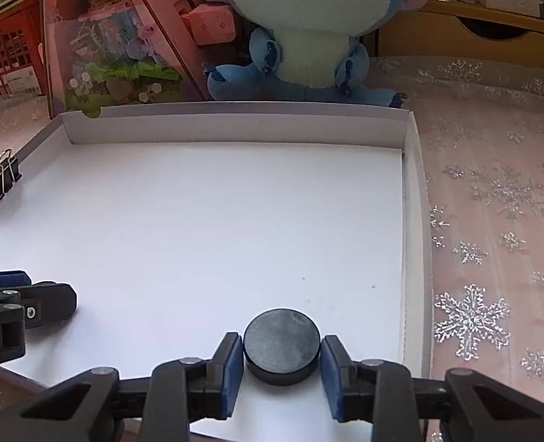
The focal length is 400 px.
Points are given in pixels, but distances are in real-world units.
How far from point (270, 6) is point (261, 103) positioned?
76 millimetres

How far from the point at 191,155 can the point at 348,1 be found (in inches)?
6.48

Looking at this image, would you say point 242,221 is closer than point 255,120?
Yes

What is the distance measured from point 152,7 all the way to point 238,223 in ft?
0.669

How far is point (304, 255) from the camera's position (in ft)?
0.713

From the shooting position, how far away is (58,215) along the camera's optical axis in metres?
0.267

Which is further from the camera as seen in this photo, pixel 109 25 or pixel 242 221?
pixel 109 25

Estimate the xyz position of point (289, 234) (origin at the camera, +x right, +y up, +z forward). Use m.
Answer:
(0.010, -0.008, 0.230)

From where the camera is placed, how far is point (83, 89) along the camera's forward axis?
1.183 feet

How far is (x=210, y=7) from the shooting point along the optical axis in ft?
1.075

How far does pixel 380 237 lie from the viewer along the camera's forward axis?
0.728ft

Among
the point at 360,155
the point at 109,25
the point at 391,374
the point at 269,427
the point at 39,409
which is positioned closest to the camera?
the point at 39,409

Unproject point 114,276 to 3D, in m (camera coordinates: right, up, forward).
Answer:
(-0.090, -0.031, 0.219)

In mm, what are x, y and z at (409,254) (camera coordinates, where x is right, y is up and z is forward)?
(72, -17, 204)

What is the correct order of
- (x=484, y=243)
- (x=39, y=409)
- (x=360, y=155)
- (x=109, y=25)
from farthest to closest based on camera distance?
1. (x=109, y=25)
2. (x=360, y=155)
3. (x=484, y=243)
4. (x=39, y=409)

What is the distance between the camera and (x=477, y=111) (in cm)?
32.1

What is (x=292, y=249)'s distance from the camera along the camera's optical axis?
222 mm

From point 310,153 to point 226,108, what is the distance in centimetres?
7.3

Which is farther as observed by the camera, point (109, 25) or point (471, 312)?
point (109, 25)

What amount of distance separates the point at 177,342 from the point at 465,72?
35.0 centimetres

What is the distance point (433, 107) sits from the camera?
330 millimetres

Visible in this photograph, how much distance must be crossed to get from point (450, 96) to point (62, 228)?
1.128 feet

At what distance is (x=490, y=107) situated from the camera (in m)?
0.326
